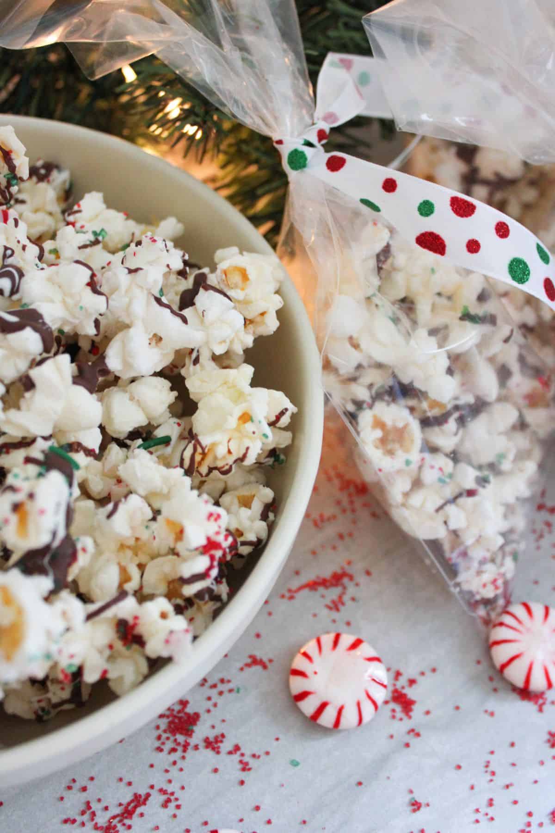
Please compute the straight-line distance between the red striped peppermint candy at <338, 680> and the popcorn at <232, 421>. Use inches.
3.1 inches
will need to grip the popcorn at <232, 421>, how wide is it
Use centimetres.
2.6 centimetres
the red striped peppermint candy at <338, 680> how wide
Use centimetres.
2.5 centimetres
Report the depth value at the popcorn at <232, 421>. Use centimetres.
26.1 centimetres
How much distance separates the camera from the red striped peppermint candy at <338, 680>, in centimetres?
29.7 centimetres
